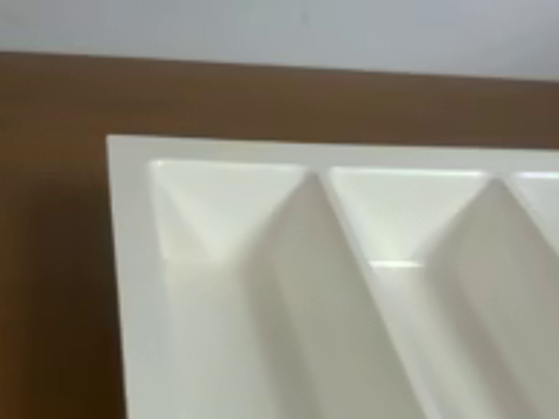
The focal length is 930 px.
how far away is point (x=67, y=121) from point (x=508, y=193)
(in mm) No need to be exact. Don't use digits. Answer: two hundred forty-one millimetres
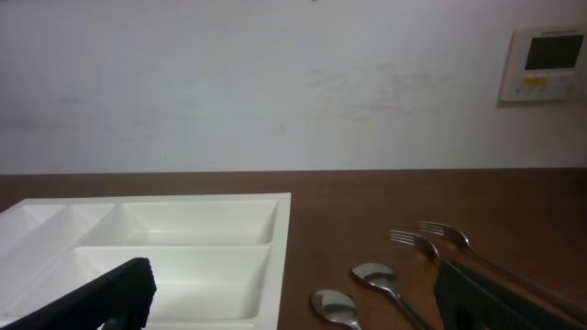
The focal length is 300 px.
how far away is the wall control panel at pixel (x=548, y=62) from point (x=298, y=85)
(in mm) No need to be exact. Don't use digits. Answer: four hundred thirty-eight millimetres
